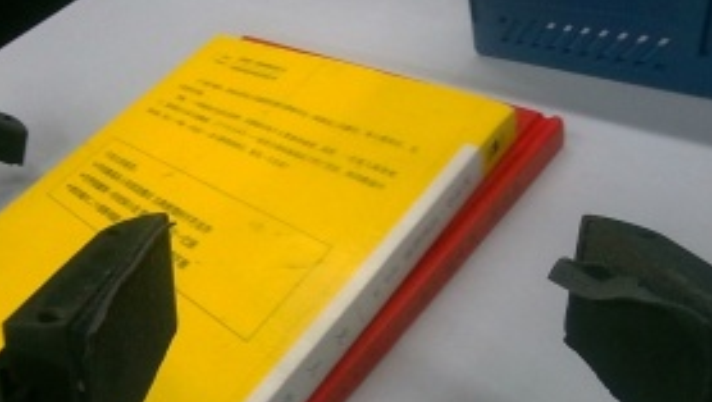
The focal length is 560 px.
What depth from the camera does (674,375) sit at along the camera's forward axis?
0.241 ft

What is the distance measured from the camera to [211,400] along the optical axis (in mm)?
127

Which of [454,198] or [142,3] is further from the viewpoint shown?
[142,3]

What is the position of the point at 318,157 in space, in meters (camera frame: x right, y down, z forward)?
(-0.012, -0.014, 0.176)

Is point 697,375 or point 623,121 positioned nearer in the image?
point 697,375

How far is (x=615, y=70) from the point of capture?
8.03 inches

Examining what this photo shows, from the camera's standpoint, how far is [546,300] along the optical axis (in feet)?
0.507

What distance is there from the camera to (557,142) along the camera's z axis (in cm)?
18.7

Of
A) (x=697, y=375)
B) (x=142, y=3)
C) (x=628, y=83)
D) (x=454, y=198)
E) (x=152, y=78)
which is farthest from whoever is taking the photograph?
(x=142, y=3)

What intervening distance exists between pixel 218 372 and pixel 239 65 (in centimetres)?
13.8

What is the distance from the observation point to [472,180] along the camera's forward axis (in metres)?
0.166

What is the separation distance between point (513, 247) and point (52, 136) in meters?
0.250

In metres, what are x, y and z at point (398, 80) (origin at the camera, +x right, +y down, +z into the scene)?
(0.014, -0.041, 0.194)

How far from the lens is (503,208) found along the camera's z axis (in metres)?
0.176

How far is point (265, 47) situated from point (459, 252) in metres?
0.125

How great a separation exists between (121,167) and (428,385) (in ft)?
0.433

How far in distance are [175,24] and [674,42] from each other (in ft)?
0.931

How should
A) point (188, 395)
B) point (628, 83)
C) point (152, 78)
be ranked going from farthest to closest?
point (152, 78) → point (628, 83) → point (188, 395)

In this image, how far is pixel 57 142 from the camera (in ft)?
0.944

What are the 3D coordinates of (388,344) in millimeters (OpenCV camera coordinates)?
(8, 39, 153)

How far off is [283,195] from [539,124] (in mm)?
88

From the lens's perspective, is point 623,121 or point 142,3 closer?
point 623,121

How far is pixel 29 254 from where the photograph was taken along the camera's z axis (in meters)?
0.178
